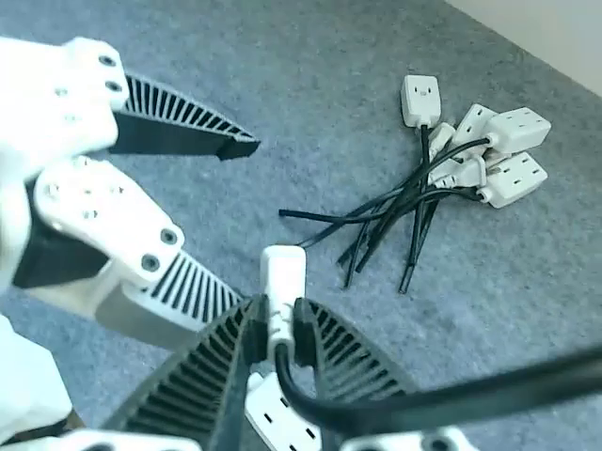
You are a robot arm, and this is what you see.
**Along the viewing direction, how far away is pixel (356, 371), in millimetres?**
~93 millimetres.

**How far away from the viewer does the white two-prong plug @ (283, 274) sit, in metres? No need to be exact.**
~0.13 metres.

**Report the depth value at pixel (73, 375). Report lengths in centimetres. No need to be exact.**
~25 centimetres.

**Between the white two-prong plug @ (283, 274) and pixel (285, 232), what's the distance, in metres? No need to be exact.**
~0.16 metres.

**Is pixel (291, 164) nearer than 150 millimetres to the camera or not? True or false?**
False.

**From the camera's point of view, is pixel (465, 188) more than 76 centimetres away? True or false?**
False.

